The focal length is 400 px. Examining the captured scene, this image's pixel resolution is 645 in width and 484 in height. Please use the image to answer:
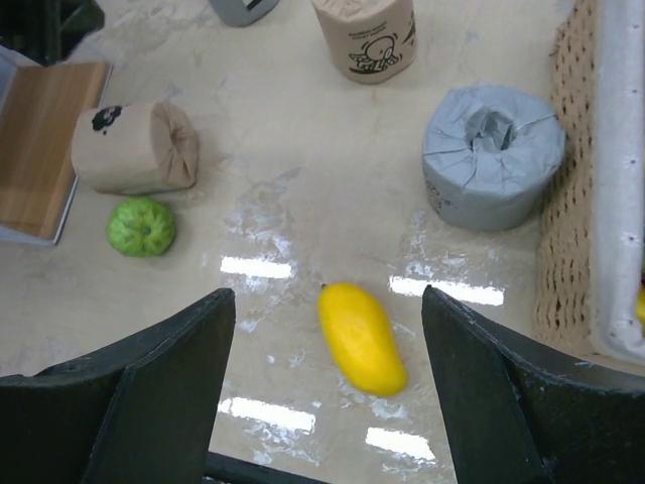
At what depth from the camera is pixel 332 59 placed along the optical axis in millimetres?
522

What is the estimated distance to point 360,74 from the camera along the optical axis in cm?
47.9

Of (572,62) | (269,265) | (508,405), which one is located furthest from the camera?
(269,265)

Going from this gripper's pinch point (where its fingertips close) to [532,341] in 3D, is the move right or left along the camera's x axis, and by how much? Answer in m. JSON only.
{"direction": "right", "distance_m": 0.049}

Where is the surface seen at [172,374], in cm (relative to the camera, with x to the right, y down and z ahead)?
(-3.7, 3.0, 9.3)

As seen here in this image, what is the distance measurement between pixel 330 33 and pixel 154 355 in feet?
1.433

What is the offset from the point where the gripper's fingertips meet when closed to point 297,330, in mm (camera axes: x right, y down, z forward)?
(-35, 73, 292)

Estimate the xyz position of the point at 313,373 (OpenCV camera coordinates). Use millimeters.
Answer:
(-18, 134, 424)

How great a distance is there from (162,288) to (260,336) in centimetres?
14.9

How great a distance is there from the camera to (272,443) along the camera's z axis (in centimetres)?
41.6

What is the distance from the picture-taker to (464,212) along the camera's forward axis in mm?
369

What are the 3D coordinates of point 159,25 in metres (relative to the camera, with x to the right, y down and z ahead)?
(-0.271, -0.353, 0.622)

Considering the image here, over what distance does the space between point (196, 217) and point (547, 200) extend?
16.05 inches

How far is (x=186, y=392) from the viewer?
0.101m

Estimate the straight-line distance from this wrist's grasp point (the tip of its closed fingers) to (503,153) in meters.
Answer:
0.232

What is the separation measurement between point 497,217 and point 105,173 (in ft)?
1.432

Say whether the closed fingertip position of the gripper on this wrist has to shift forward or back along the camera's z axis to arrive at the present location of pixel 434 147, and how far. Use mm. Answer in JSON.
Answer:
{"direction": "forward", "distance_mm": 184}

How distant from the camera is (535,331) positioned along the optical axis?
36.7cm

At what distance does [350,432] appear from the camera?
400mm

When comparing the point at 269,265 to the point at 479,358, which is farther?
the point at 269,265

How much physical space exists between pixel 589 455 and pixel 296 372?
0.393m

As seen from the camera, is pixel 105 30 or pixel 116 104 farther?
pixel 105 30

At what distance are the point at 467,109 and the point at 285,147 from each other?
248 millimetres

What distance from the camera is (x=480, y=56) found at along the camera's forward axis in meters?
0.470

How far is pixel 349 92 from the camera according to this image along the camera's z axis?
0.503 meters

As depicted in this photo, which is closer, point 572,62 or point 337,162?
point 572,62

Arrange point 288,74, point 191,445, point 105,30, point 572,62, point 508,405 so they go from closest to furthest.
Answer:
point 508,405, point 191,445, point 572,62, point 288,74, point 105,30
